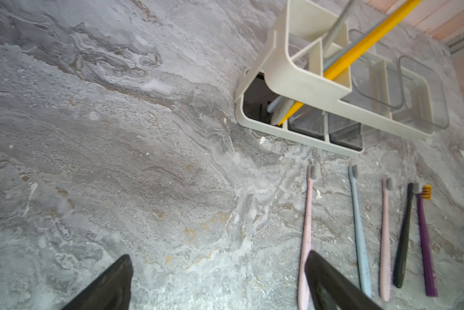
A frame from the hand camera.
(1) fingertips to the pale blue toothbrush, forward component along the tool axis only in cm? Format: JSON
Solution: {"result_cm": 11}
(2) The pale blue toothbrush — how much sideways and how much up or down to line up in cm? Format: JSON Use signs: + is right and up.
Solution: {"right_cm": 22, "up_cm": -15}
